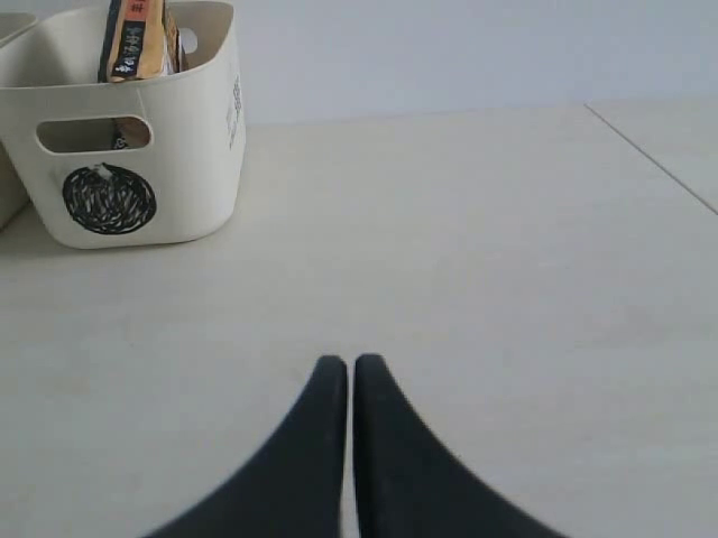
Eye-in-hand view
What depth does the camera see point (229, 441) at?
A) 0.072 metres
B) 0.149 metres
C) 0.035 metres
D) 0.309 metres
D
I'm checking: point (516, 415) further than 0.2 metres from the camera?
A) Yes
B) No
A
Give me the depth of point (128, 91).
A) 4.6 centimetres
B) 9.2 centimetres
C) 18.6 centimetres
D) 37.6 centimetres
D
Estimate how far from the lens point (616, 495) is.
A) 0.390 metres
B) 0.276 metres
B
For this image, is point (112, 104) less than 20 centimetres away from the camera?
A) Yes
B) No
B
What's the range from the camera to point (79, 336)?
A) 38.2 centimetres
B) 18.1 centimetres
A
